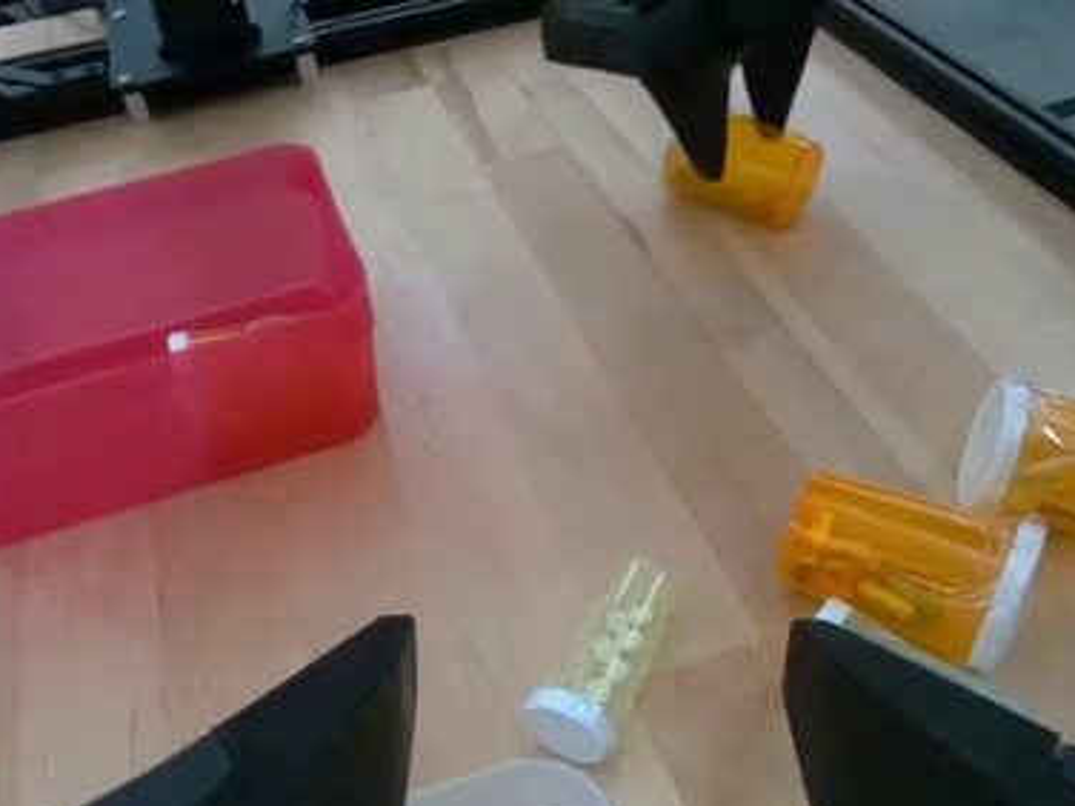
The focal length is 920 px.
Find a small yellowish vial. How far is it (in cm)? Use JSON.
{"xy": [581, 704], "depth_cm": 25.8}
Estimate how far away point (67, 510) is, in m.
0.341
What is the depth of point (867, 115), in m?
0.510
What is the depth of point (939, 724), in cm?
7.7
